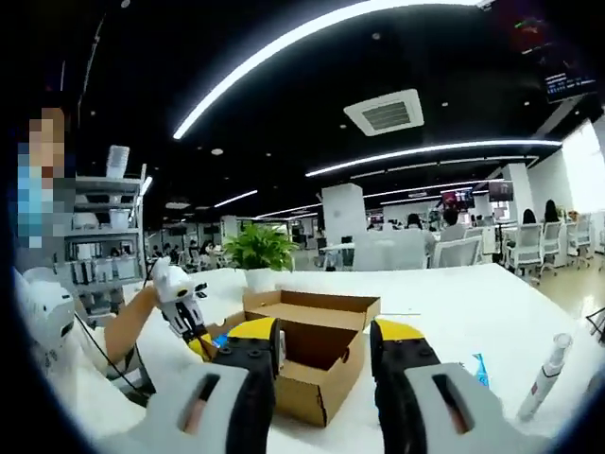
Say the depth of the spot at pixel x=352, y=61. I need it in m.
1.48
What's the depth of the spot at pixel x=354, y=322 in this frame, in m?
0.36
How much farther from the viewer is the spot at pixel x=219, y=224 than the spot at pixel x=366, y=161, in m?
1.25
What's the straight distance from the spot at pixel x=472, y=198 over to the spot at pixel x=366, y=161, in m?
2.23
